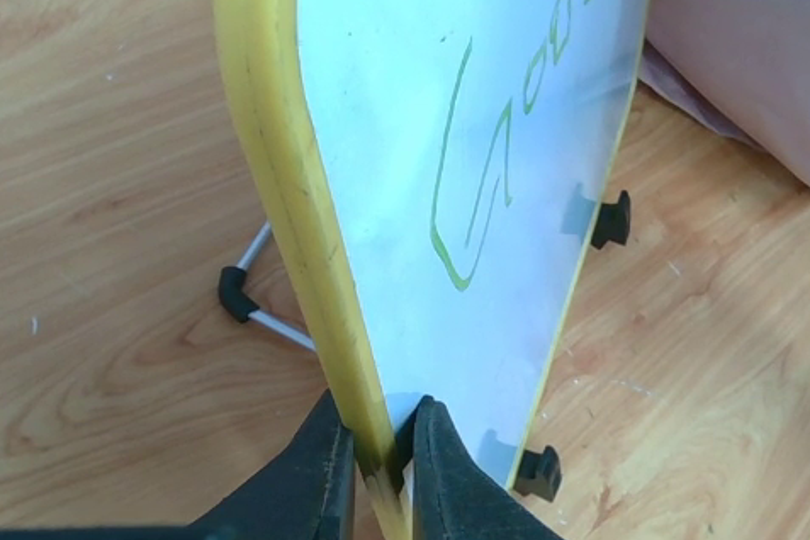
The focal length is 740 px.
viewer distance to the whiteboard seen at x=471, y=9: 12.3 centimeters
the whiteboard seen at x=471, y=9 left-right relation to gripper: right
